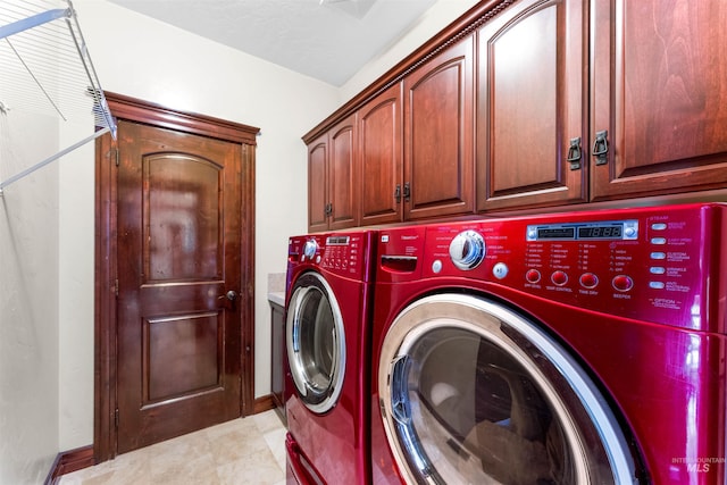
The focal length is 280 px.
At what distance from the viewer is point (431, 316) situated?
0.67 metres

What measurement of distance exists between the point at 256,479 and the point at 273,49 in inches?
110

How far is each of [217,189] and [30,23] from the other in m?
1.50

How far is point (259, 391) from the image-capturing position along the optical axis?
2.15m

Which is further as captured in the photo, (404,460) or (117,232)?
(117,232)

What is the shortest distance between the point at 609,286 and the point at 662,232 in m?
0.10

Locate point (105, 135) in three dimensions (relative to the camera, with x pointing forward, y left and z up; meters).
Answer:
(1.66, 1.54, 0.64)

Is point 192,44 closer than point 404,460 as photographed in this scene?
No

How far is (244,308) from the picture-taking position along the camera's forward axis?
6.82 feet

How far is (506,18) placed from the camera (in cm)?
101

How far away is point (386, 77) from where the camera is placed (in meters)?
1.52

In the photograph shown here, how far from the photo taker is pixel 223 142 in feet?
6.66

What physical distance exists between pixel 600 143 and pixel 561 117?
145 mm

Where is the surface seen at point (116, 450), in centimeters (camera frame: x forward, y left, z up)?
(167, 148, -124)

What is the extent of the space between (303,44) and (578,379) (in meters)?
2.44

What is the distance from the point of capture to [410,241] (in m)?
0.78

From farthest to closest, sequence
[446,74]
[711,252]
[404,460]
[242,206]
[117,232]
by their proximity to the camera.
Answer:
[242,206], [117,232], [446,74], [404,460], [711,252]

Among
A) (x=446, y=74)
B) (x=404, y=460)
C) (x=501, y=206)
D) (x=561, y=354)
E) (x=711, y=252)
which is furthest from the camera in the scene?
(x=446, y=74)

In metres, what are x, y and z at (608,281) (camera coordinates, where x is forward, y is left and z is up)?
(0.44, -0.39, -0.06)

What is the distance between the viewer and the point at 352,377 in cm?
89

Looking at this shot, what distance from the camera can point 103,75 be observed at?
168 cm

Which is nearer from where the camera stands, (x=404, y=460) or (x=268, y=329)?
(x=404, y=460)

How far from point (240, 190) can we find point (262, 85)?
875mm
